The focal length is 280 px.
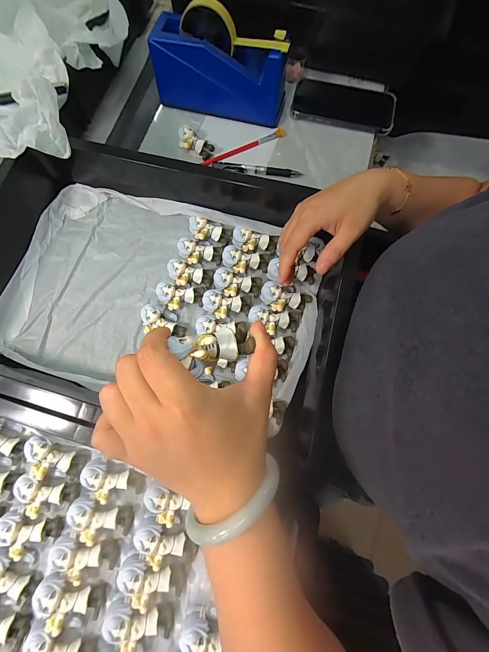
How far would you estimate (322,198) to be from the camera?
0.273m

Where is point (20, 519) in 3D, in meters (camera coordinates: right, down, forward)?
(-0.227, 0.192, 0.274)

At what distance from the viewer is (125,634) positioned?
0.864ft

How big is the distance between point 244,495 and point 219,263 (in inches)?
11.26

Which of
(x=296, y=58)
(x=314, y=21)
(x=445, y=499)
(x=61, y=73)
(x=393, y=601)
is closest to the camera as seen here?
(x=445, y=499)

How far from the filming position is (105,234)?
387mm

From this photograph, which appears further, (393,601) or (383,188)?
(383,188)

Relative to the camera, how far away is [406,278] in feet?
0.817

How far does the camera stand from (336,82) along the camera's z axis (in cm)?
46.1

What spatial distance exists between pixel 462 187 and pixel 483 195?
0.132m

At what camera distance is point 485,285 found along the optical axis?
198 millimetres

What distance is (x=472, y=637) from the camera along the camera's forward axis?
0.543 feet

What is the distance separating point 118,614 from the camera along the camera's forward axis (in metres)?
0.266

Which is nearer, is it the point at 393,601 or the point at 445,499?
the point at 445,499

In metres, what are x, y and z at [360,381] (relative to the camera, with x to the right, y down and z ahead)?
(0.089, 0.041, 0.233)

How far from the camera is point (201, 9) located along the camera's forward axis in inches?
12.72

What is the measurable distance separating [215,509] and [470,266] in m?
0.236

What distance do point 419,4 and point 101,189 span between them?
0.496m

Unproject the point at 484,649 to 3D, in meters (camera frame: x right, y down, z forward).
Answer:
(0.114, 0.155, 0.159)

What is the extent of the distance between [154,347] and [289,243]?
0.612ft

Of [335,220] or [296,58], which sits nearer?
[335,220]

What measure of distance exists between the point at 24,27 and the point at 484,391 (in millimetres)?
643

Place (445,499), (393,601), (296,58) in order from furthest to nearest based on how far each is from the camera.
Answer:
1. (296,58)
2. (393,601)
3. (445,499)
